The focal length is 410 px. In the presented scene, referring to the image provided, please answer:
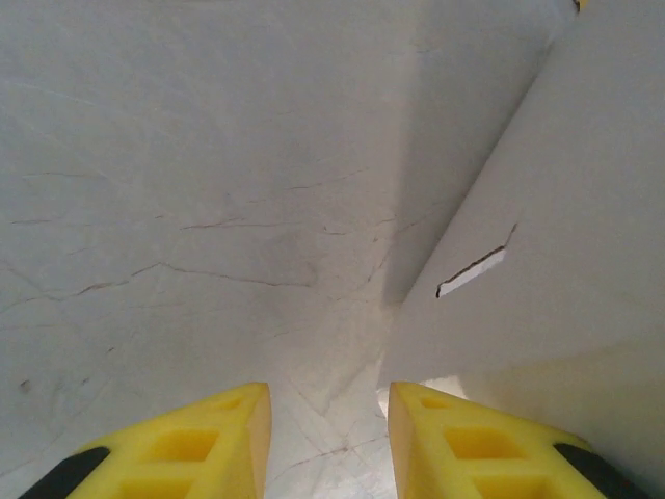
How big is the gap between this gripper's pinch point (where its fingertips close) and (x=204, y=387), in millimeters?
73

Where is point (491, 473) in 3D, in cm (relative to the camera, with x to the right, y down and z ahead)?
(2.4, 3.2, 5.8)

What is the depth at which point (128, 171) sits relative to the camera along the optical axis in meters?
0.15

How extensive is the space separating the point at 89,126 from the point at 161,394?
0.10m

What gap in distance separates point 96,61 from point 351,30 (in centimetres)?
11.8

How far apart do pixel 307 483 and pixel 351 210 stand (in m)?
0.11

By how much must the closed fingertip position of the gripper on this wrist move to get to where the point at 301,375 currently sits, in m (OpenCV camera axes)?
(-0.011, 0.015, 0.070)

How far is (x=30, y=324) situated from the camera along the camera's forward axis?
0.13 m

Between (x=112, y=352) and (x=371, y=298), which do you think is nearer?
(x=112, y=352)

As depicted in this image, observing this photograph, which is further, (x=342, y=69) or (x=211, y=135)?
(x=342, y=69)

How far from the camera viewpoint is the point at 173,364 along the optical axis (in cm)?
14.5

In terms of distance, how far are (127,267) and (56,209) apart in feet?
0.10

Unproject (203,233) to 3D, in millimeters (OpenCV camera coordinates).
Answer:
(-48, -7, 157)

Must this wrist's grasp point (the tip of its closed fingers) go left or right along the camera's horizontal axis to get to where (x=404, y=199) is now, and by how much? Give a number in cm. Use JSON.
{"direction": "right", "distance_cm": 3.7}

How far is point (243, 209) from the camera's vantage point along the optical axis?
165 millimetres

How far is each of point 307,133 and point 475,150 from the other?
0.10 meters

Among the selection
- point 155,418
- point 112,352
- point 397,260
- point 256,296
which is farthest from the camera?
point 397,260

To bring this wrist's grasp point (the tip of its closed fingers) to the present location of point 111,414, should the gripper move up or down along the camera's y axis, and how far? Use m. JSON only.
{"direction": "down", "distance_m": 0.020}

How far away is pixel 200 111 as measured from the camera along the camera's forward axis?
0.541 feet

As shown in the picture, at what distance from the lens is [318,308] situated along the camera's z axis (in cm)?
17.0

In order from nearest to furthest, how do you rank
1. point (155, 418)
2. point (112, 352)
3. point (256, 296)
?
point (155, 418)
point (112, 352)
point (256, 296)

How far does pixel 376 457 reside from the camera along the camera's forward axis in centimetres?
16.9

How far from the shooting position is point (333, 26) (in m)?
0.20

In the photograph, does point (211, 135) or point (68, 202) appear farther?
point (211, 135)

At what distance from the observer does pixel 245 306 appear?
0.521 ft

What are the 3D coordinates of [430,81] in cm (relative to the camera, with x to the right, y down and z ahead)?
(5.6, -9.0, 21.6)
